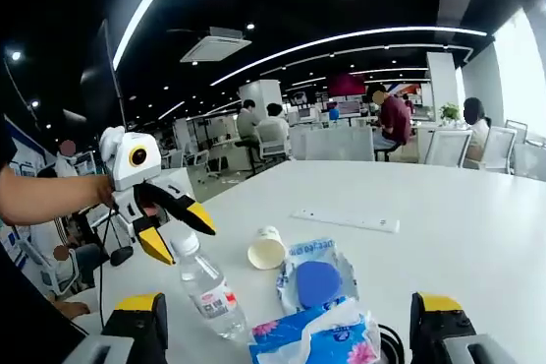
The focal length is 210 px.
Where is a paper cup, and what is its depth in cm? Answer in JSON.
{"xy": [267, 251], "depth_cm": 39.8}
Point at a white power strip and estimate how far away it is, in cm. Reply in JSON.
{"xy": [330, 216], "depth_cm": 56.1}
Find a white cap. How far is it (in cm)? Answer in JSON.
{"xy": [186, 244], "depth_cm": 20.6}
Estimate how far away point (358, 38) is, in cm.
324.9
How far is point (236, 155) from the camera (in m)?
4.412
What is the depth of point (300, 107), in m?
3.648
